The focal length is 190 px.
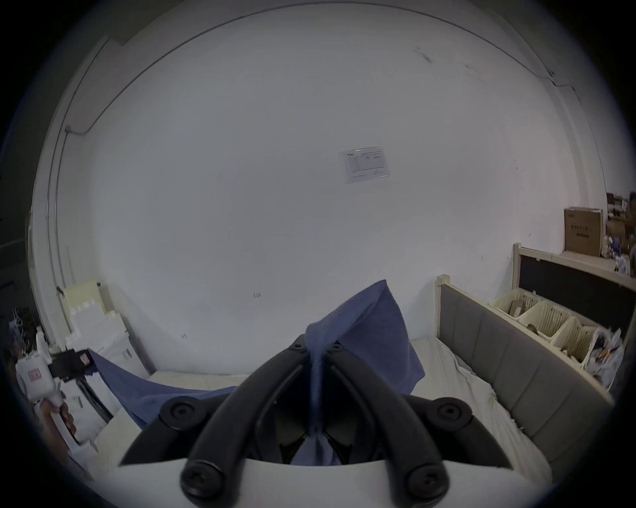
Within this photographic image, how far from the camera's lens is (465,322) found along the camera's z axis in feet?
1.97

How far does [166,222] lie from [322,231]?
0.89m

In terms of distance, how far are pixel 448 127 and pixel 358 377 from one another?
51.08 inches

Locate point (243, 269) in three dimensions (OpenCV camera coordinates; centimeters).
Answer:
(-37.2, 7.7, 88.5)

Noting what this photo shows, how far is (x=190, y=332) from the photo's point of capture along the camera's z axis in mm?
946

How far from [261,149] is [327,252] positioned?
59.5 centimetres

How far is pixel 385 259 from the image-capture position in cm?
88.7

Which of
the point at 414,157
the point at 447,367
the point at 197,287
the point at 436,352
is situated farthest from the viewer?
the point at 197,287

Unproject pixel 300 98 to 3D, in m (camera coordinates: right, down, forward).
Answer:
(-0.088, -0.792, 0.740)

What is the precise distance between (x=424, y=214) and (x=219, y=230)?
1.04 meters

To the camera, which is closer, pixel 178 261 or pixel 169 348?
pixel 178 261

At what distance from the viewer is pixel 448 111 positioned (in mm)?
741

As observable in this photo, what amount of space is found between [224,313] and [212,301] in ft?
0.30

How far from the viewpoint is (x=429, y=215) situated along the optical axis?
2.802ft

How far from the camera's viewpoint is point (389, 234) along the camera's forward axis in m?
0.87

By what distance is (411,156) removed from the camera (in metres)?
0.80

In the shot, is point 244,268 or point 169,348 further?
point 169,348

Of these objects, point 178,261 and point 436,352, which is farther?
point 178,261

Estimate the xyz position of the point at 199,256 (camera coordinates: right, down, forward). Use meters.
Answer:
(-0.629, 0.013, 0.872)

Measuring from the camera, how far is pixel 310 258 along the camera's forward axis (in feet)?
2.89

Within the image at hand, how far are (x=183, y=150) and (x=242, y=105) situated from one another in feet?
1.35

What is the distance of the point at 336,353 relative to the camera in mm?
84

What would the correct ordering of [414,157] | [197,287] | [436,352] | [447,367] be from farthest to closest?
[197,287]
[414,157]
[436,352]
[447,367]
